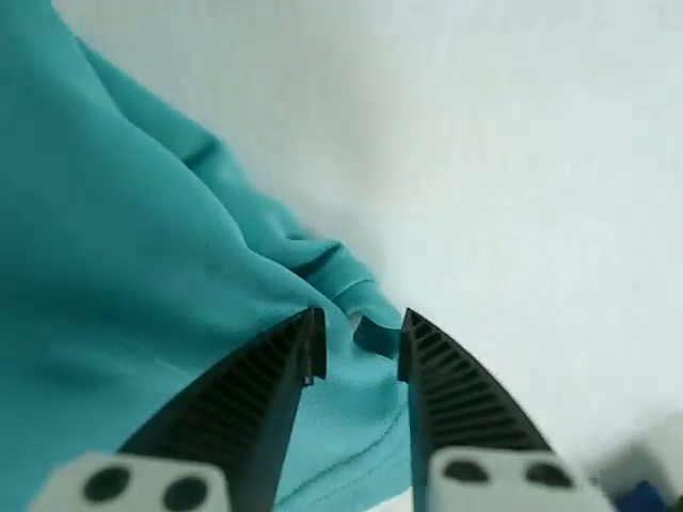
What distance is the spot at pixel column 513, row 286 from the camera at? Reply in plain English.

In camera coordinates, the spot at pixel column 513, row 286 has a depth of 6.7 inches.

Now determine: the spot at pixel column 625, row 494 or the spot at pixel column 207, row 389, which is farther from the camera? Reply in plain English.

Of the two, the spot at pixel column 625, row 494 and the spot at pixel column 207, row 389, the farther is the spot at pixel column 625, row 494.

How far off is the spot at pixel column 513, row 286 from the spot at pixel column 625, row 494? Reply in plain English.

A straight line from the spot at pixel column 625, row 494 to the spot at pixel column 513, row 286 would be 4.0 inches long.

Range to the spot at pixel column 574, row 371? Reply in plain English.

From the viewpoint of this photo, the spot at pixel column 574, row 371 is 7.1 inches away.

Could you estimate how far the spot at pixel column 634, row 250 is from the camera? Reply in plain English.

Relative to the camera, the spot at pixel column 634, row 250 sits at a depth of 6.8 inches.

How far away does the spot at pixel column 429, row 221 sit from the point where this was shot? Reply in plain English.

The camera sees the spot at pixel column 429, row 221 at a depth of 6.3 inches.

